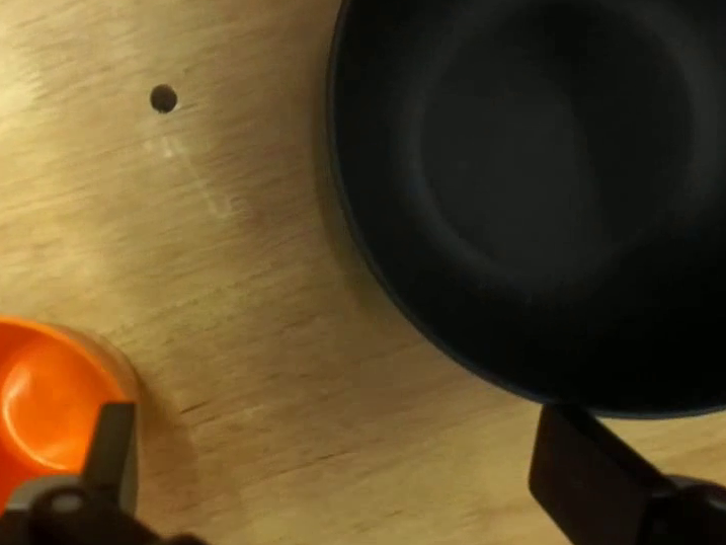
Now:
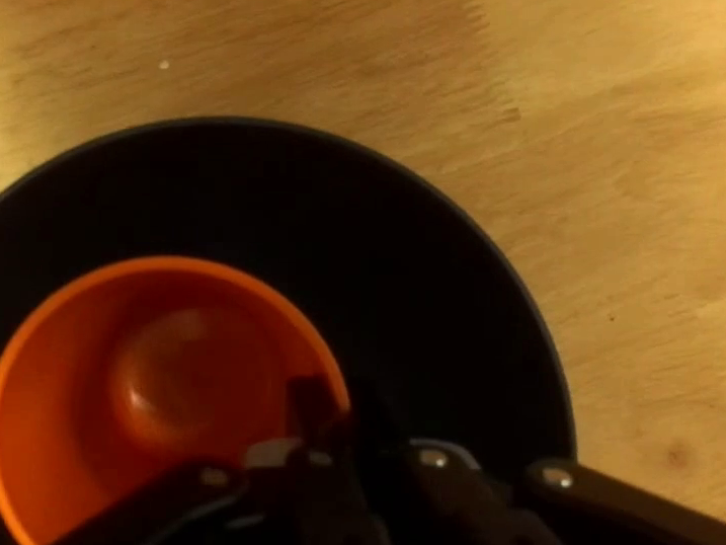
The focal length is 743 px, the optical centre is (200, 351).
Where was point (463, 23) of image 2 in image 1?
out of view
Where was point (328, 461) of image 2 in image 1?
on the gripper
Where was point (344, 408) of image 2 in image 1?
on the gripper
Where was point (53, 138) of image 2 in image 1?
out of view
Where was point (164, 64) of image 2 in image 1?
out of view
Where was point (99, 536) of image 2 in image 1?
on the gripper
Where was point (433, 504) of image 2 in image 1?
on the gripper
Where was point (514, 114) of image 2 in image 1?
out of view
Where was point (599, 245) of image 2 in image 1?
out of view
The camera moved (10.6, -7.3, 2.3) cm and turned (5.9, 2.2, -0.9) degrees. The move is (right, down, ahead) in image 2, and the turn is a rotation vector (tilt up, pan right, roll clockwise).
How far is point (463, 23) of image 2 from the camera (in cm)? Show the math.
Same point in image 1: out of view, so can't triangulate
Depth ≈ 24.2 cm
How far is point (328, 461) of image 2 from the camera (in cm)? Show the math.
Same point in image 1: it moves with the camera, so can't triangulate
Depth ≈ 12.7 cm
